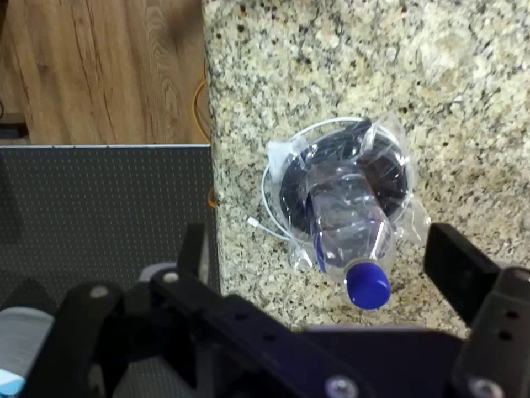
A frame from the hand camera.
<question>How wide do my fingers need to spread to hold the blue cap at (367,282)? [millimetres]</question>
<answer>Approximately 30 millimetres.</answer>
